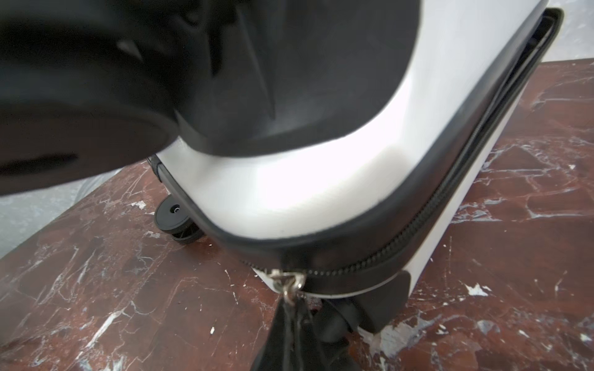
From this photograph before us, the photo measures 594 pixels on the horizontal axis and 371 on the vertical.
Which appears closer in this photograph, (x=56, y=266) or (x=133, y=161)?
(x=133, y=161)

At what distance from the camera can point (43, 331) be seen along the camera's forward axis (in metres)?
0.258

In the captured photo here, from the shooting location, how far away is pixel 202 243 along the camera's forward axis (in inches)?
11.02

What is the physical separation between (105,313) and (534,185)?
1.581 ft

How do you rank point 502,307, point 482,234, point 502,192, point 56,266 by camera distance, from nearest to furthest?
point 502,307 < point 482,234 < point 502,192 < point 56,266

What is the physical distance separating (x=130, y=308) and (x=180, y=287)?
64 millimetres

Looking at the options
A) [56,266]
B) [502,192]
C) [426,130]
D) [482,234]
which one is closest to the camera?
[426,130]

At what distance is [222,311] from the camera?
0.209m

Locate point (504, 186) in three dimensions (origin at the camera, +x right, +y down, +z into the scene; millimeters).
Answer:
(217, 0, 210)

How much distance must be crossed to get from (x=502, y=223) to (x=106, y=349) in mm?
403

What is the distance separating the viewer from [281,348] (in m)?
0.064

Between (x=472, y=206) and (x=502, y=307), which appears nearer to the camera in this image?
(x=502, y=307)

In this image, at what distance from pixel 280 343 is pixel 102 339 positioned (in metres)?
0.279

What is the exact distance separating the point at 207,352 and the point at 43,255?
1.358 feet

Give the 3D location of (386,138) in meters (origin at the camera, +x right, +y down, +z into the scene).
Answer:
(0.025, -0.012, 0.054)

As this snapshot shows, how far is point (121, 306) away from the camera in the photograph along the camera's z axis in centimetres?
24.8

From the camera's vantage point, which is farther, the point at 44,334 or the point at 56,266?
the point at 56,266

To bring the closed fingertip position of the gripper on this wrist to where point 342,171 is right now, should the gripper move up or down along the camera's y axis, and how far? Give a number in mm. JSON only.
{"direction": "up", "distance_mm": 54}

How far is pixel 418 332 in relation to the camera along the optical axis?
15.4 cm

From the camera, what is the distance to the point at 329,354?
137mm

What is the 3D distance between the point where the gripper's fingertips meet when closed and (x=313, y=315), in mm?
79

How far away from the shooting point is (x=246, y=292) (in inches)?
8.42

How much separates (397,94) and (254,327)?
20.5 centimetres

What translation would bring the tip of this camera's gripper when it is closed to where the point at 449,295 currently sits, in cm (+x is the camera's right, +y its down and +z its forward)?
(12.7, 2.9, 7.0)

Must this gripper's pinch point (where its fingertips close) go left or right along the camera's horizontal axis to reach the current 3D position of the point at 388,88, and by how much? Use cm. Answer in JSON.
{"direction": "right", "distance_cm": 2.6}

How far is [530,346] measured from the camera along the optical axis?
0.134m

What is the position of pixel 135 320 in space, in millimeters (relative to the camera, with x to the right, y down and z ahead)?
(-168, 137, 230)
